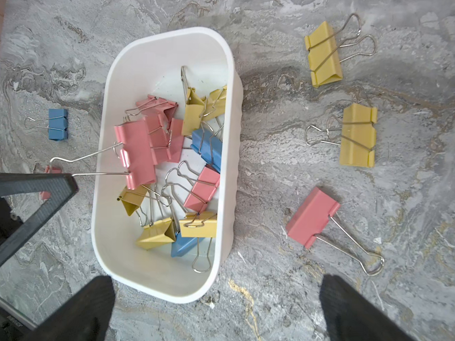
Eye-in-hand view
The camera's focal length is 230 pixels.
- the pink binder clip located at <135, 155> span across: 2.5 centimeters.
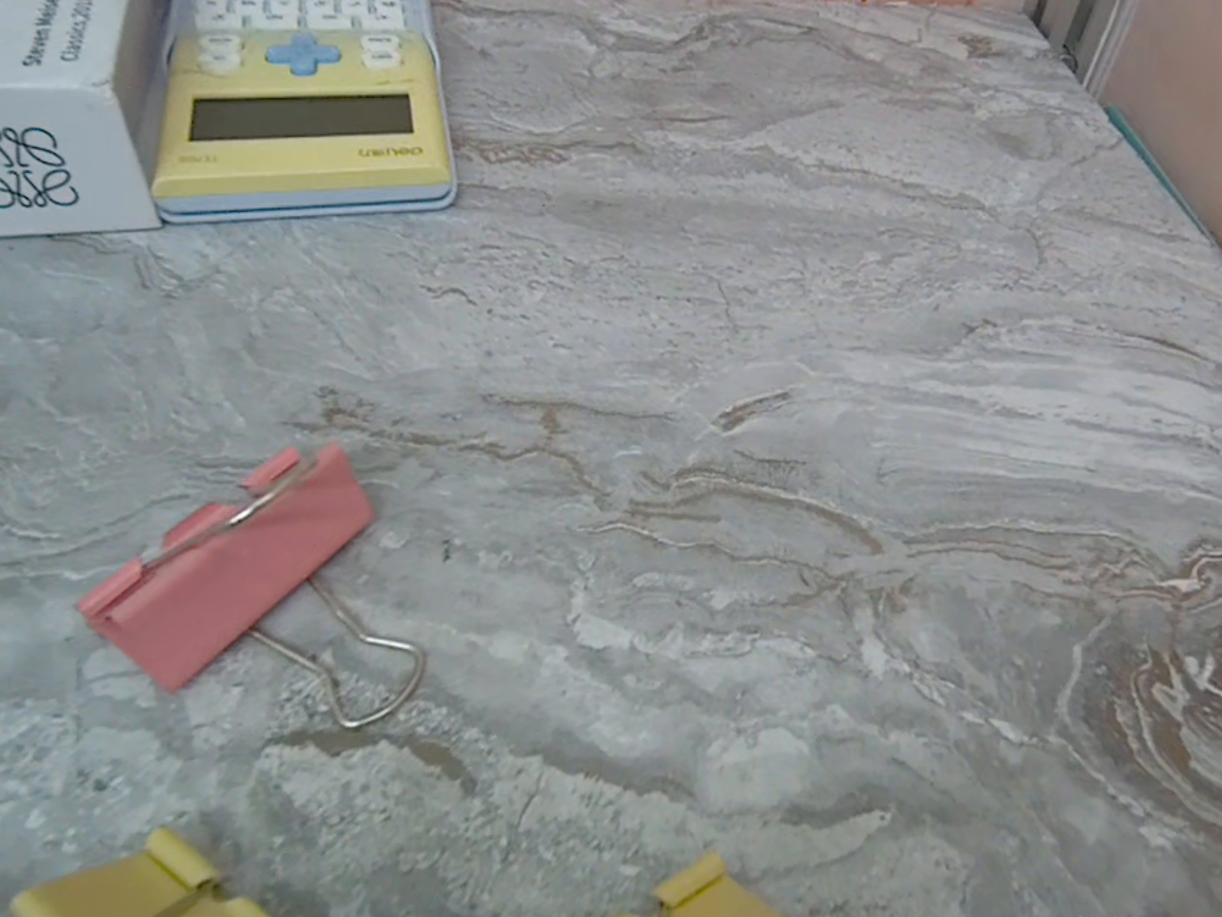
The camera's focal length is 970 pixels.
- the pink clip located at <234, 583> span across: 2.3 centimeters.
